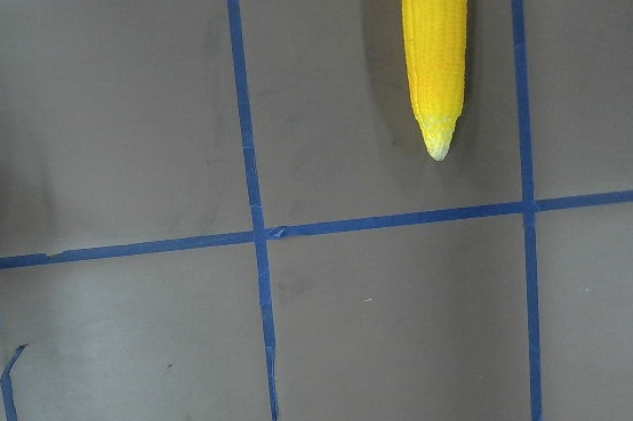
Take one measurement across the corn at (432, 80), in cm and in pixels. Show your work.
Real span ≈ 4.3 cm
Endpoints: (408, 80), (464, 80)
Span in the image = 464 - 408 = 56 px
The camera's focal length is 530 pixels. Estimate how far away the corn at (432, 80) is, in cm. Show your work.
Distance = focal length × real span / span in the image = 530 × 4.3 / 56 = 40.7 cm
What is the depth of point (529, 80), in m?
0.447
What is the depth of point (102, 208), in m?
0.461
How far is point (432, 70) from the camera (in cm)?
40.8
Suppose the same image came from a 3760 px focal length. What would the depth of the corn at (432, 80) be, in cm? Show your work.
Distance = focal length × real span / span in the image = 3760 × 4.3 / 56 = 288.7 cm
